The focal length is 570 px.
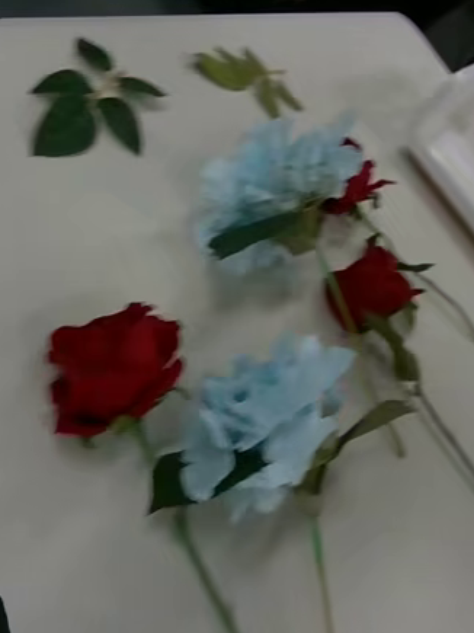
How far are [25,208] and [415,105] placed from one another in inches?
28.46

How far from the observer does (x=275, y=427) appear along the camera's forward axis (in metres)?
0.32

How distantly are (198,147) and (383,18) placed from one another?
2.232 feet

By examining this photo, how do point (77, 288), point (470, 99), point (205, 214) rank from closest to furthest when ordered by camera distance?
1. point (77, 288)
2. point (205, 214)
3. point (470, 99)

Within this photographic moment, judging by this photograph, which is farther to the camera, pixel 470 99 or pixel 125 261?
pixel 470 99

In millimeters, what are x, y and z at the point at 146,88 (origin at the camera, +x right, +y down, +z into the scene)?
(-83, -210, 532)

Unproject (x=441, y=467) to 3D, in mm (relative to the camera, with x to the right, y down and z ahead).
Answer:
(197, 146, 536)

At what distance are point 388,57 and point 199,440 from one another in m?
0.84

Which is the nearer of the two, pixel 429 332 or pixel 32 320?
pixel 32 320

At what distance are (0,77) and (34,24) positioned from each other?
3.28 inches

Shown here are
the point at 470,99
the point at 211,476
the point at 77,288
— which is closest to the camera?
the point at 211,476

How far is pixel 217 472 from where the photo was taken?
0.32 meters

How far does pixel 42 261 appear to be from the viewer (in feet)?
1.31

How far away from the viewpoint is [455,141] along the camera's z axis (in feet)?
3.08

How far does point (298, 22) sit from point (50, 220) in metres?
0.57

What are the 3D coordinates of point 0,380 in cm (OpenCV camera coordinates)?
(-14.1, 3.8, 34.5)

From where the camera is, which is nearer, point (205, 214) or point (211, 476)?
point (211, 476)

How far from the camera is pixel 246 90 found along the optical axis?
2.119 feet

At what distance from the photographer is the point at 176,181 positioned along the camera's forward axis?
51.3 centimetres

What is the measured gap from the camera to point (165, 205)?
1.610 ft

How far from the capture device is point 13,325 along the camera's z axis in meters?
0.37

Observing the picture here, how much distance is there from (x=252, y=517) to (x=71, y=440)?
136 millimetres

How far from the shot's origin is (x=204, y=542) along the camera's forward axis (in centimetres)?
36.8
